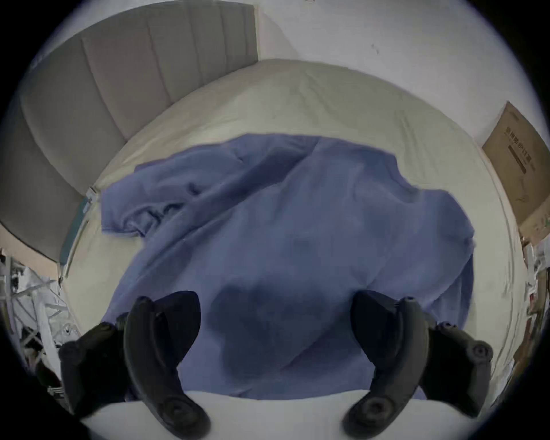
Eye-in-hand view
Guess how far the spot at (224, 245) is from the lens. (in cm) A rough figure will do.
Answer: roughly 15 cm
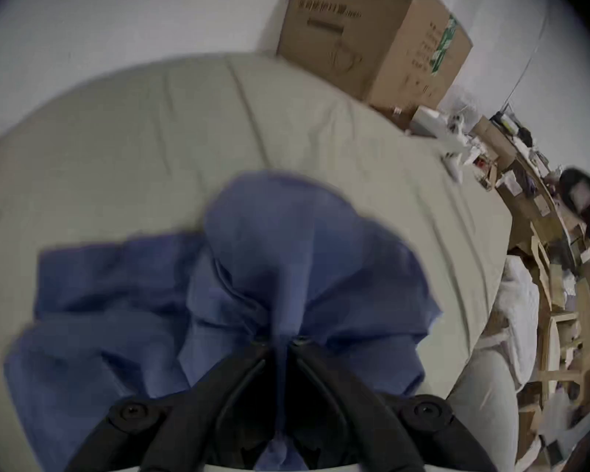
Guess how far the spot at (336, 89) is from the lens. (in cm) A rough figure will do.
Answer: roughly 56 cm
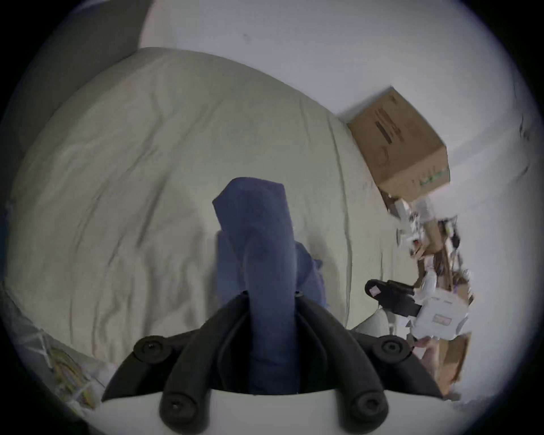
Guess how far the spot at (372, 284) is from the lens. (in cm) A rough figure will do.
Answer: roughly 27 cm
